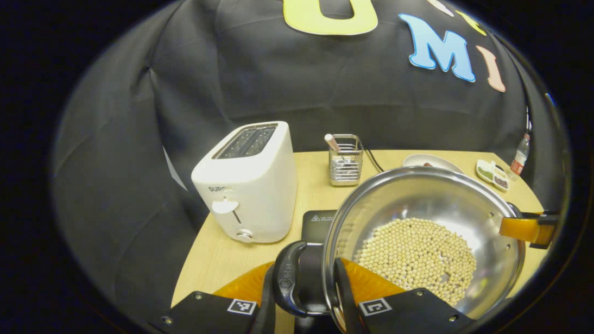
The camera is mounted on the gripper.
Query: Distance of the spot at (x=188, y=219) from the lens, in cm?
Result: 54.1 cm from the camera.
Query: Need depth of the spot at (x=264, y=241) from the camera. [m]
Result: Roughly 0.281 m.
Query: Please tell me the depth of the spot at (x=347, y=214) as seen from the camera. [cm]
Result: I'd estimate 16.6 cm.
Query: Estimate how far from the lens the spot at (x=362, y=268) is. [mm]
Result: It's roughly 106 mm from the lens.
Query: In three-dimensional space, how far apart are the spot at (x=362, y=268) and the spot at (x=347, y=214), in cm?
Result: Approximately 6.9 cm.
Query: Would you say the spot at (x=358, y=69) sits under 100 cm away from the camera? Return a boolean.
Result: True
